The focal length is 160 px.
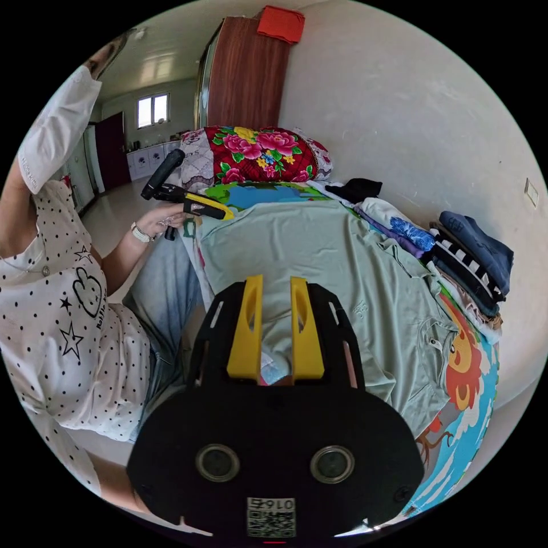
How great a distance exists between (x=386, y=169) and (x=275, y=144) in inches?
28.85

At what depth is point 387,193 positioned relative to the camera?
0.791 meters

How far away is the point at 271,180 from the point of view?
0.842 meters

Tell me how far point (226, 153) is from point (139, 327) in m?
0.882

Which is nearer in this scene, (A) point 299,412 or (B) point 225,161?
(A) point 299,412

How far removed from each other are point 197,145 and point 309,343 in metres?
1.130

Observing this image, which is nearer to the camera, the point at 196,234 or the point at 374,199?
the point at 196,234

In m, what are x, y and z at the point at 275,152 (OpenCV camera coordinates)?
(-0.004, -0.786, 0.826)

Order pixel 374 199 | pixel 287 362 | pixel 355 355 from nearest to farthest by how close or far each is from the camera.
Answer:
pixel 355 355
pixel 287 362
pixel 374 199

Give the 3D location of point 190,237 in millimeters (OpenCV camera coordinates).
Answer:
(-285, -135, 480)

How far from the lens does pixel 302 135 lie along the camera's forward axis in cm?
94.6

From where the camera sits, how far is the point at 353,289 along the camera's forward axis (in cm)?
34.0

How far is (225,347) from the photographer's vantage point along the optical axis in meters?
0.067

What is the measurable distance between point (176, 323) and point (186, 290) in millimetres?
117

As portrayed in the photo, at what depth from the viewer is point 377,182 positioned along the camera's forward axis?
0.799 metres

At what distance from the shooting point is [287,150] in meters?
0.851

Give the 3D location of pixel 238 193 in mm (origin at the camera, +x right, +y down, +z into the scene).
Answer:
(-175, -386, 663)

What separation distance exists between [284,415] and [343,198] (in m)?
0.971

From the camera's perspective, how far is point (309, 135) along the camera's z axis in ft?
3.446

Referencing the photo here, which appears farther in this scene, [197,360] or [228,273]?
[228,273]

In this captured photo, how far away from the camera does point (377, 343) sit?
0.812ft

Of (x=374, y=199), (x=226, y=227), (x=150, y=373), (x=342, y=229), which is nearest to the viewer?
(x=150, y=373)

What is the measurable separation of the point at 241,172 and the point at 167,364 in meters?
0.896
